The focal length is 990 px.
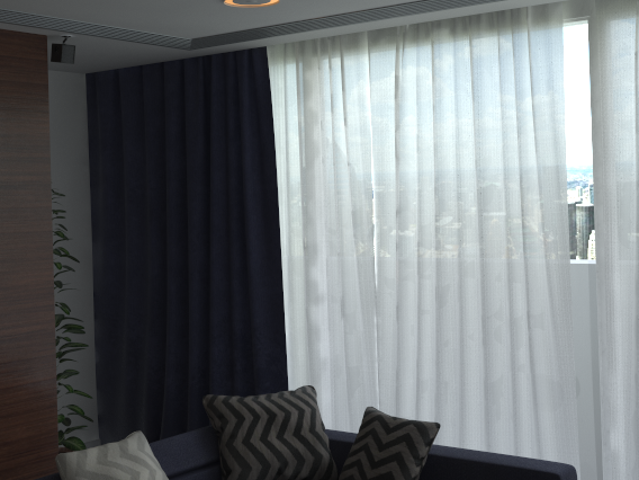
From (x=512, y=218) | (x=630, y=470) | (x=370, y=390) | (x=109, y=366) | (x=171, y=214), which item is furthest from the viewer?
(x=109, y=366)

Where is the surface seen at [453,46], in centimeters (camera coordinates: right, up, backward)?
(69, 99, -508)

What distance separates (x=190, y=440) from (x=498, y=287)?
170 centimetres

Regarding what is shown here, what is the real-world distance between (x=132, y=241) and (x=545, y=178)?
110 inches

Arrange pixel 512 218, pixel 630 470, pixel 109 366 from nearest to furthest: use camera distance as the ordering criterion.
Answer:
pixel 630 470 < pixel 512 218 < pixel 109 366

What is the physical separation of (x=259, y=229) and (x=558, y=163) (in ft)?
6.08

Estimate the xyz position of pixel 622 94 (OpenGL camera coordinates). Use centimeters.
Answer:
(138, 67, -455)

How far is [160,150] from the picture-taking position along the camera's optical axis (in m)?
6.28

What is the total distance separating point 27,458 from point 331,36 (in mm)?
2742

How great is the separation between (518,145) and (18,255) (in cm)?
253

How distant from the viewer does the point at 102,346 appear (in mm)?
6632

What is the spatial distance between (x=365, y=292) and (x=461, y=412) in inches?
32.7

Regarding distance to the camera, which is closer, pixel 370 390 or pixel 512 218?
pixel 512 218

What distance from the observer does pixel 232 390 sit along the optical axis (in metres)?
6.03

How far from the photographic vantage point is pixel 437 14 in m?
4.85

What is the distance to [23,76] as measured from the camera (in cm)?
494

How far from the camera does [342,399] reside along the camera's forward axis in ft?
18.5

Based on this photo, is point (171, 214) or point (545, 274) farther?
point (171, 214)

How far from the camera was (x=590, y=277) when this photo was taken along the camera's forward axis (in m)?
4.85

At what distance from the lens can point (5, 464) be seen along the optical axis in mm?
4882

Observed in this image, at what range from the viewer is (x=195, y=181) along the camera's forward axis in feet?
19.8

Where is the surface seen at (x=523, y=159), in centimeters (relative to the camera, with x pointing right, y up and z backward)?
(99, 39, -486)

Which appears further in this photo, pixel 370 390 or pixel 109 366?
pixel 109 366
